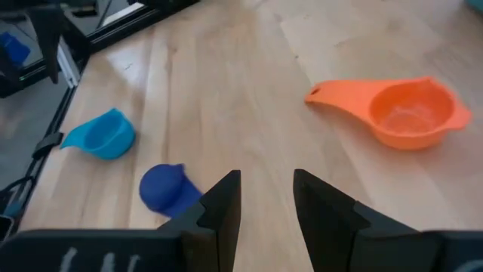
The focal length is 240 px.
To touch the blue cup at x=101, y=143 and then the orange cup at x=410, y=109, should the gripper travel to the right or left?
Answer: right
If a divider were set up midway between the orange cup at x=410, y=109 and the blue cup at x=101, y=143, which compartment would the blue cup at x=101, y=143 end up in, from the camera's view: left or right?
Answer: left
